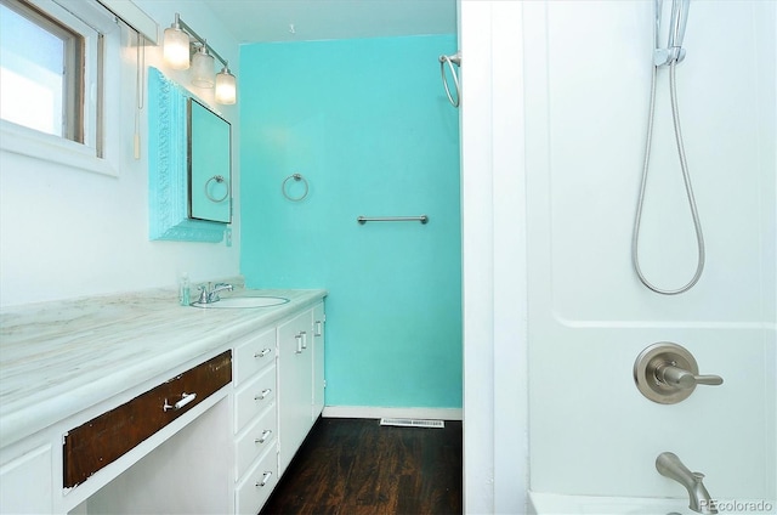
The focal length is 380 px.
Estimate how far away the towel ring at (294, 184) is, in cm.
238.7
